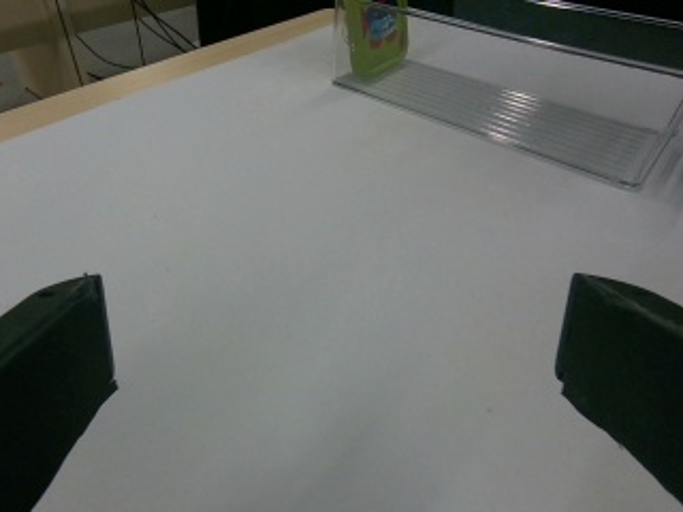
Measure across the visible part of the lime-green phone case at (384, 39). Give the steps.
Physical span ≈ 4.8 cm
Opposite edges: (348, 39), (406, 39)
Apparent span = 406 − 348 = 58 px
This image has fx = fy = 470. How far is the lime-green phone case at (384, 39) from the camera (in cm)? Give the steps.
Depth = focal length × physical span / apparent span = 470 × 4.8 / 58 = 38.9 cm
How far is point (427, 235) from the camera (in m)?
0.269
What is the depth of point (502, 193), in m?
0.302
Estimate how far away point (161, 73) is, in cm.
46.7
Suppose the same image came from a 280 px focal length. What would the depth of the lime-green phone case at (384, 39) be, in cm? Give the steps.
Depth = focal length × physical span / apparent span = 280 × 4.8 / 58 = 23.2 cm
